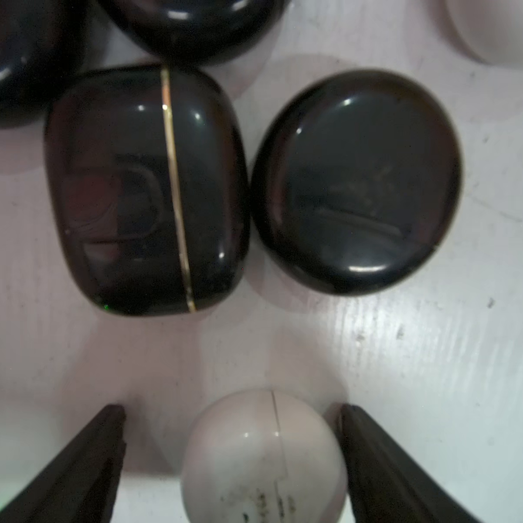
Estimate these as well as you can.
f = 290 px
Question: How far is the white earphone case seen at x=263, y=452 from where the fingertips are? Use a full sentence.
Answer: From the fingertips, the distance to the white earphone case seen at x=263, y=452 comes to 0.8 in.

